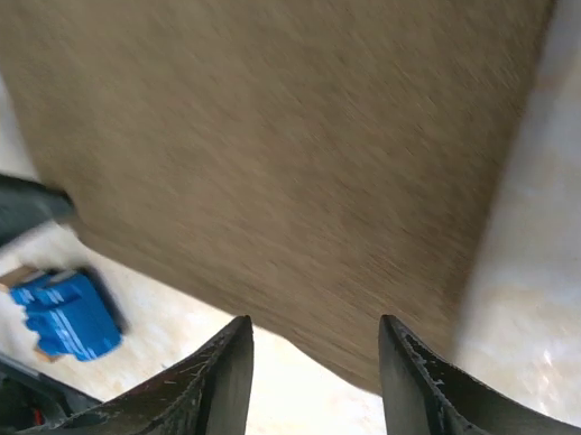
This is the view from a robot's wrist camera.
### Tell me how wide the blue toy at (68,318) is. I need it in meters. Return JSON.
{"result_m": 0.045}

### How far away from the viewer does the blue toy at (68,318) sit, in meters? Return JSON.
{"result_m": 0.301}

